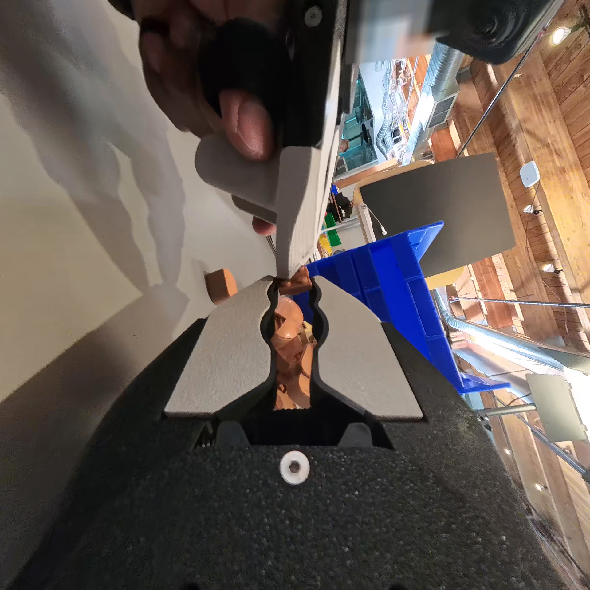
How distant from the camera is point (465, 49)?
12.6 cm

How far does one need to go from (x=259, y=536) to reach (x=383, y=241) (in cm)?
34.2

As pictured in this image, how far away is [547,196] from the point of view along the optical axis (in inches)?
109.02

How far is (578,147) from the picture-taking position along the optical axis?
2.655m

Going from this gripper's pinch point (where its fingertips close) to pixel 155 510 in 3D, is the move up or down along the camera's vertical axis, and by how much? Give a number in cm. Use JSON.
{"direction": "down", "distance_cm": 4.7}

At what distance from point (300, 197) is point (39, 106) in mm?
119

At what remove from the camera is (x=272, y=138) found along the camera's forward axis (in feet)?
0.325

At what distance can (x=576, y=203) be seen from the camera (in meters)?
2.695

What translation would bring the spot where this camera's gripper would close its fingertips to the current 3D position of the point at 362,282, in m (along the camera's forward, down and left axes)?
(0.187, -0.008, -0.091)

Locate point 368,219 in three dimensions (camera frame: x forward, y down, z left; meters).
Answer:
(0.648, -0.198, -0.194)

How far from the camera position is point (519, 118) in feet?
9.259

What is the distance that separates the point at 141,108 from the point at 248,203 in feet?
0.352

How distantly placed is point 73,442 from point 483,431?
0.126 m

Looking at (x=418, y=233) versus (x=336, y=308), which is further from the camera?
(x=418, y=233)

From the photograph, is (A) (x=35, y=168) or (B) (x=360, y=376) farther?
(A) (x=35, y=168)

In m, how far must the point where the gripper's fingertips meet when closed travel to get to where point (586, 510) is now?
6.921

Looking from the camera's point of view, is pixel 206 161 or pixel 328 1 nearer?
pixel 328 1

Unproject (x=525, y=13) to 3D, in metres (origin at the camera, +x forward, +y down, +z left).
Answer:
(0.102, -0.116, -0.096)

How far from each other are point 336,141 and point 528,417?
6701mm

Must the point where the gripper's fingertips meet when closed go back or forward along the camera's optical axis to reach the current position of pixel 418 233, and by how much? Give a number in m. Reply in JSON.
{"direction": "forward", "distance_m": 0.190}

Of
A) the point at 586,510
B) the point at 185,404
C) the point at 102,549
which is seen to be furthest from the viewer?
the point at 586,510

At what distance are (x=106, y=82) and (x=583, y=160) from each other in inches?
167.64

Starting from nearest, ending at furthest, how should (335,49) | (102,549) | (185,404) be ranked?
(102,549)
(185,404)
(335,49)

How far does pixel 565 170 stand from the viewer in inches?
107.00

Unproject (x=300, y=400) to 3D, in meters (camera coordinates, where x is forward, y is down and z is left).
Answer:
(0.182, 0.078, -0.004)

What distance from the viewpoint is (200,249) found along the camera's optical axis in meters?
0.187

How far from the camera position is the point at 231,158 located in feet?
0.355
